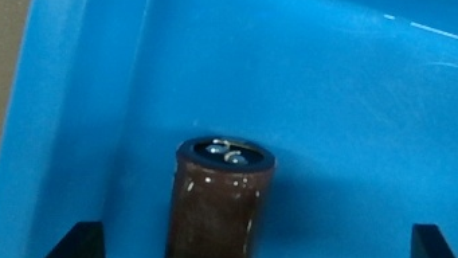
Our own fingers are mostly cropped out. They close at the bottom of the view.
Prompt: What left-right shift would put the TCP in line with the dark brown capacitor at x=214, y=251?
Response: left by 1.1 centimeters

